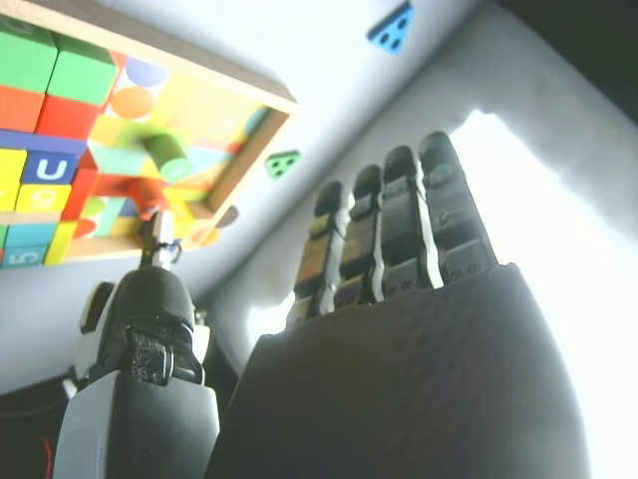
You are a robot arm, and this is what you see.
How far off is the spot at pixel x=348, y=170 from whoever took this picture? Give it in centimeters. 61.9 cm
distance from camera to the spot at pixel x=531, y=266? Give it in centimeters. 52.1 cm
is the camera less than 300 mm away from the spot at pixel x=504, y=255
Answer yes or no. no
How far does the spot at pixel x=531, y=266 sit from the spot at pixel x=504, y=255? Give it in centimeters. 4.2 cm
